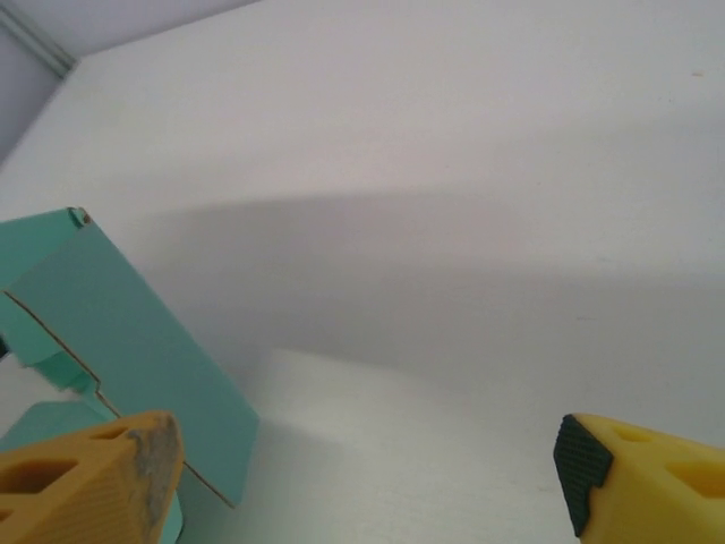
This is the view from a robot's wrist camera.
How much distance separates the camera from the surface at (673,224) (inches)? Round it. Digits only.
8

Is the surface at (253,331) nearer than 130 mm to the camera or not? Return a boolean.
false

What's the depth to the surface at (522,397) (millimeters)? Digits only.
206

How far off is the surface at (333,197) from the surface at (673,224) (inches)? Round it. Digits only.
8

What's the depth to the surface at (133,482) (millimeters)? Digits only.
78

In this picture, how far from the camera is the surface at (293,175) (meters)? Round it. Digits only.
0.35

